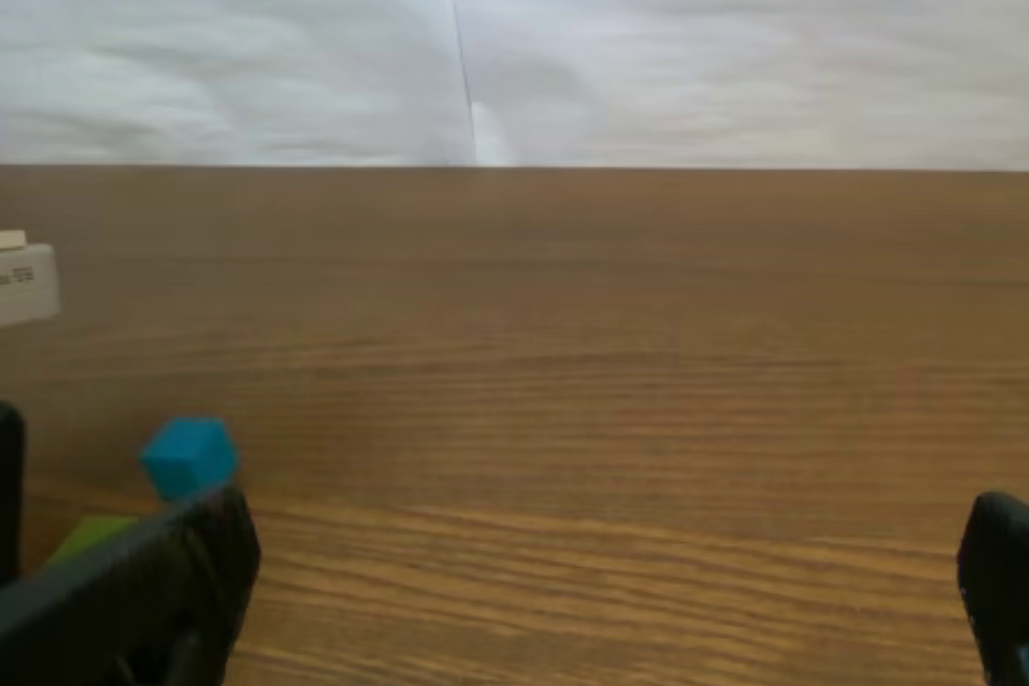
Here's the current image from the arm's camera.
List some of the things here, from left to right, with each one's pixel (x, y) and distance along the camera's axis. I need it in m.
1. green block: [89, 531], 0.324 m
2. blue cube: [186, 456], 0.330 m

